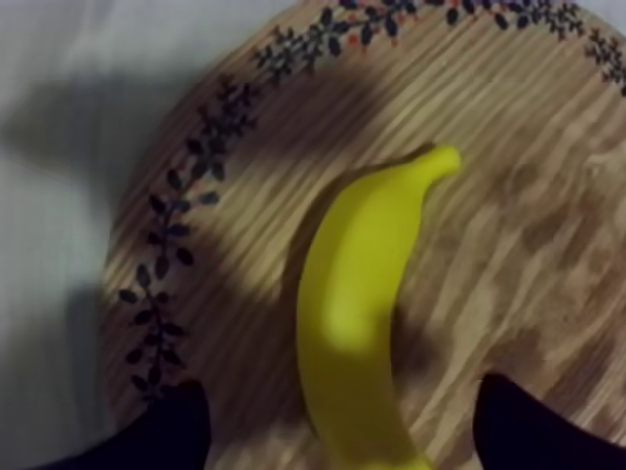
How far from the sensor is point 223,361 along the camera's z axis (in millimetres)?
195

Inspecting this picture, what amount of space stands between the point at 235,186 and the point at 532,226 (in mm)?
132

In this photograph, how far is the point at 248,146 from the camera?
0.637 ft

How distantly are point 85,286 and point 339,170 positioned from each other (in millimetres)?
122

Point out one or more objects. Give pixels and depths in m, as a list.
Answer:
- banana (357, 300): 0.182 m

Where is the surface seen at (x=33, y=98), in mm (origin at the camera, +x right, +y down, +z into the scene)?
(-131, -64, 192)

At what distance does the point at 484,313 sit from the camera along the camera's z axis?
0.667 feet

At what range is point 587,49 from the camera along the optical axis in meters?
0.20

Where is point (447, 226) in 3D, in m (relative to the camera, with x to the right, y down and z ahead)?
(0.057, -0.004, 0.201)

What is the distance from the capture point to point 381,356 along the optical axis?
7.32 inches

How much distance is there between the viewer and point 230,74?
0.621 ft

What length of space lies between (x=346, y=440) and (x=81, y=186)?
15.6 centimetres

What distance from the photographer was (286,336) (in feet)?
0.64

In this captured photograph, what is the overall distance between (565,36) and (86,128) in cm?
22.8

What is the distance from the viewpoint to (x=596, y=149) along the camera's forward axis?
202 millimetres
